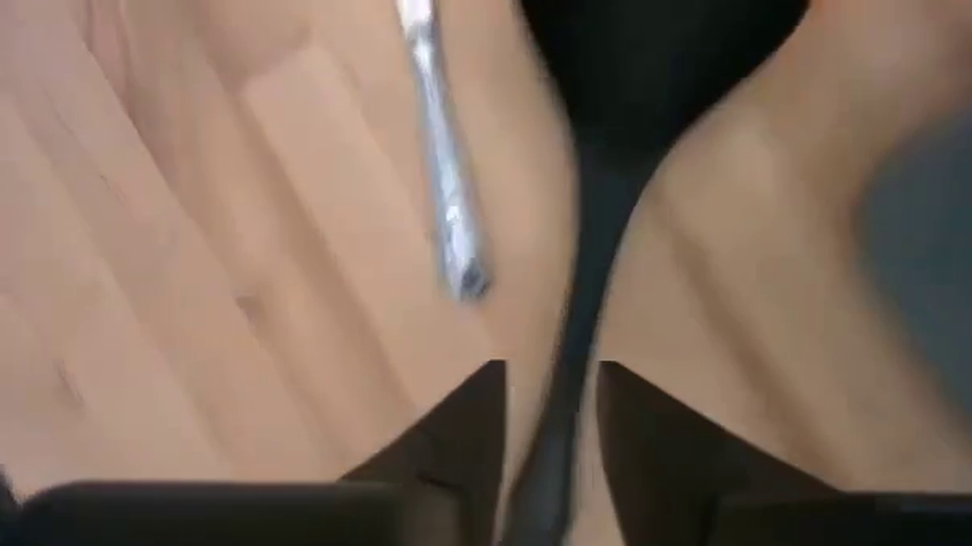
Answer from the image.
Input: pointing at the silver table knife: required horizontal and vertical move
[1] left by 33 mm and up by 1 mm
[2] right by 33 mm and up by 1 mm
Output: [1] left by 33 mm and up by 1 mm
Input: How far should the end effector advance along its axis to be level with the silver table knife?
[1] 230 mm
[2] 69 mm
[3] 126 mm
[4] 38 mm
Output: [3] 126 mm
